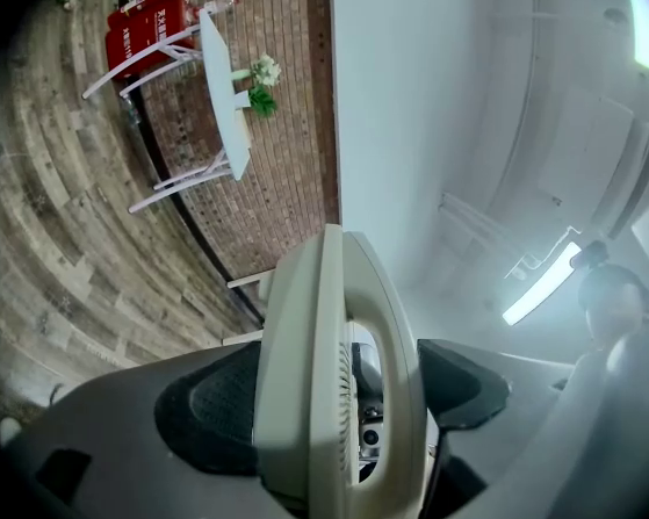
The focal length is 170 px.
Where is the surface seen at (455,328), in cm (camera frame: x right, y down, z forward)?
(217.9, 117.4, 237.5)

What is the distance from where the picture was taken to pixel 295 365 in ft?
0.262

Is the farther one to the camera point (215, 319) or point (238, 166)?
point (215, 319)

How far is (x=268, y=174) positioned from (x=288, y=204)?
332 millimetres

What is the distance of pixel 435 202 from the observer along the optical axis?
188.8 centimetres

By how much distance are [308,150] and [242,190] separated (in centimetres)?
64.0

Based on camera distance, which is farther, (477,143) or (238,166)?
(477,143)

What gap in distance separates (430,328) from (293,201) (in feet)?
9.375

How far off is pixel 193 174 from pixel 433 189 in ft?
7.730

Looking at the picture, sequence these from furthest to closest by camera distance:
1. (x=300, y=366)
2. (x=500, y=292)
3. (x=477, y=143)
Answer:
(x=500, y=292) → (x=477, y=143) → (x=300, y=366)

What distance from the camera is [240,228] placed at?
1598mm

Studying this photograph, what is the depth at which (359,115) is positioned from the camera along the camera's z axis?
1.070 metres

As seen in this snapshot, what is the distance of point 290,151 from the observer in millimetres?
1265

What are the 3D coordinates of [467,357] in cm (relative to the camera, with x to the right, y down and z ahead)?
(6.6, 4.7, 6.1)

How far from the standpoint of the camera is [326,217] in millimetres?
1807

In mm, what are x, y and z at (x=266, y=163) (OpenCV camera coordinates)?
(-473, -763, 1276)

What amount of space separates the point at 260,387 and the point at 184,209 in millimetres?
1775

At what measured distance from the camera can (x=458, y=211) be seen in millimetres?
1691

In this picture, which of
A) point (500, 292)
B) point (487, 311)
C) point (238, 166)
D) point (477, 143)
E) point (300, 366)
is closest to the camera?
point (300, 366)

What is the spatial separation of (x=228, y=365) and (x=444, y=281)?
3383mm

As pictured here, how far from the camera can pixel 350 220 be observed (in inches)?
68.40

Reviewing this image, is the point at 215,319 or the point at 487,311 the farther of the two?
the point at 487,311

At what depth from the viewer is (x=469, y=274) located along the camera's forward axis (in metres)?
2.076
